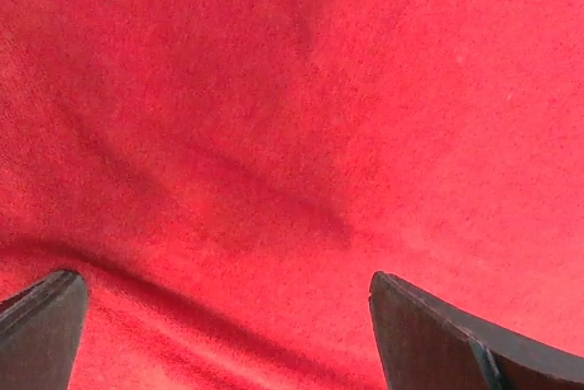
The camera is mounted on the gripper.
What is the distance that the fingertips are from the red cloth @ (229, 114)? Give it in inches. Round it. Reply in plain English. The straight-line distance between the gripper tips and the red cloth @ (229, 114) is 2in.
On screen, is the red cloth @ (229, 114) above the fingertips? Yes.
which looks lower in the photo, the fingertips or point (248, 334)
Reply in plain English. In the photo, point (248, 334) appears lower than the fingertips.
